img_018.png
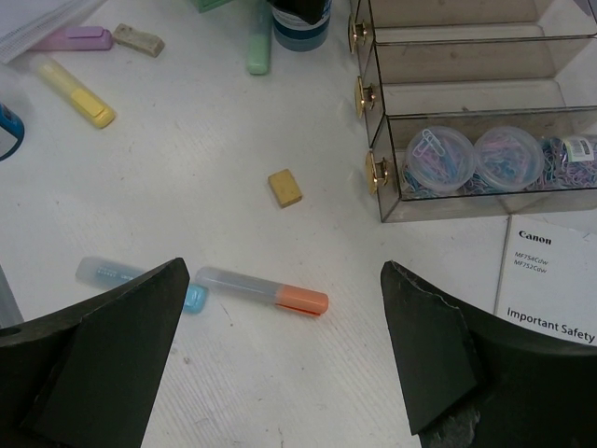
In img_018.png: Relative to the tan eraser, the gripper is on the right.
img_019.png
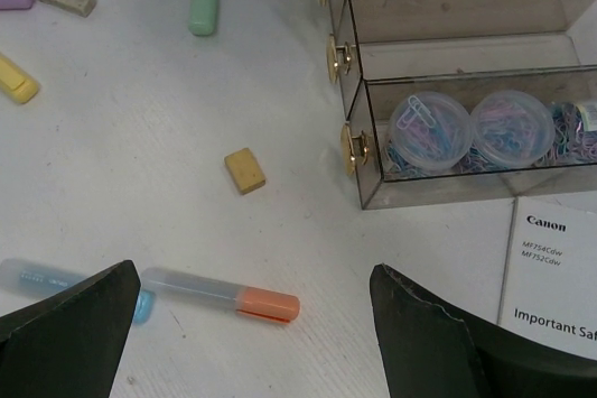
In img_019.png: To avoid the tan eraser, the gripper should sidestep right.
